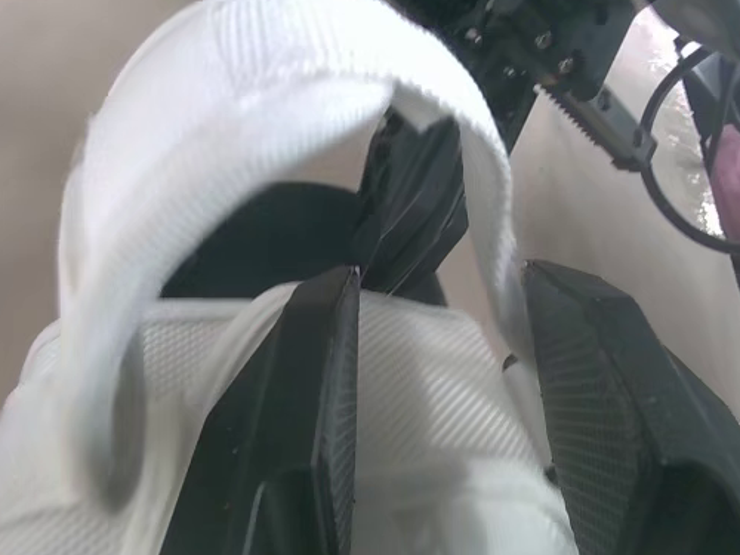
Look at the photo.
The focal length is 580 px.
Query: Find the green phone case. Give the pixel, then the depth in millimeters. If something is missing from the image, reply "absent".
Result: absent
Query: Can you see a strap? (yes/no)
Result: yes
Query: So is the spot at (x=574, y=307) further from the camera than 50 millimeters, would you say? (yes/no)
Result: yes
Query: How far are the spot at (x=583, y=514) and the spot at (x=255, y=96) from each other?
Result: about 64 millimeters
